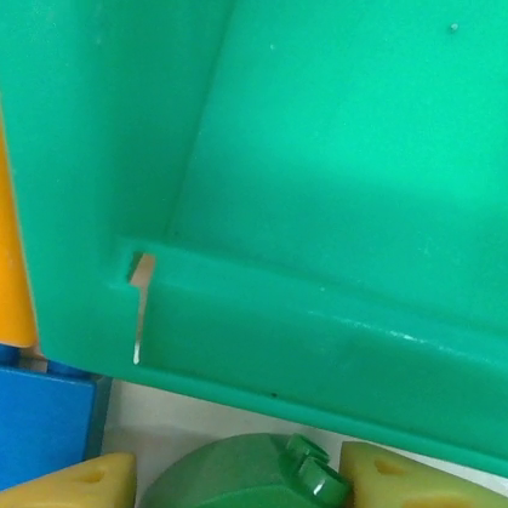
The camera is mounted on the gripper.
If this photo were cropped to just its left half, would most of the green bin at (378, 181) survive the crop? No.
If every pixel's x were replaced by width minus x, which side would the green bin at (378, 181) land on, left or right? Left.
